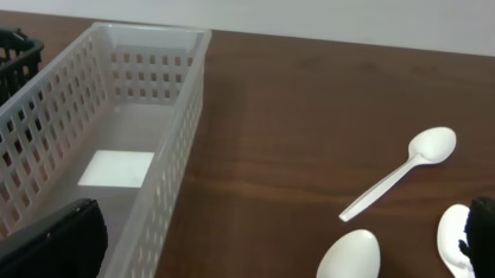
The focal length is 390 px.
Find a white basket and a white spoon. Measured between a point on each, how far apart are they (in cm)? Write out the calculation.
White basket: at (110, 100), depth ≈ 41.8 cm
White spoon: at (348, 267), depth ≈ 27.0 cm
Offset in the image plane ≈ 25.7 cm
Depth offset = 41.8 - 27.0 = 14.8 cm
Straight-line distance = sqrt(offset in the image plane^2 + depth offset^2) = sqrt(25.7^2 + 14.8^2) = 29.7 cm
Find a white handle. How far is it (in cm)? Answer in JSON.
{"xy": [382, 185], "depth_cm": 34.9}
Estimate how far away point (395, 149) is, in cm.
39.7
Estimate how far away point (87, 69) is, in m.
0.376
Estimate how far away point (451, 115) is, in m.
0.459
